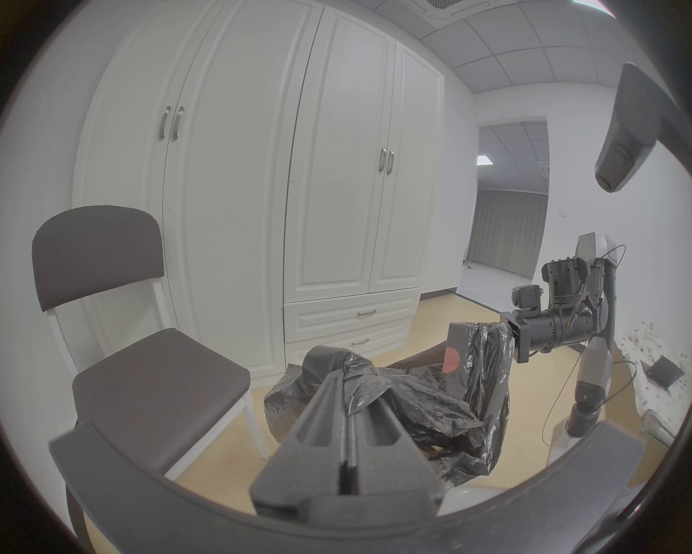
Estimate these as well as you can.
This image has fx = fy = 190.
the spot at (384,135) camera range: 67 centimeters.
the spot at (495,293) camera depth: 274 centimeters.
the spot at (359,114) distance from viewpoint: 59 centimeters.
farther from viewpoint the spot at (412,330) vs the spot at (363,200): The spot at (412,330).
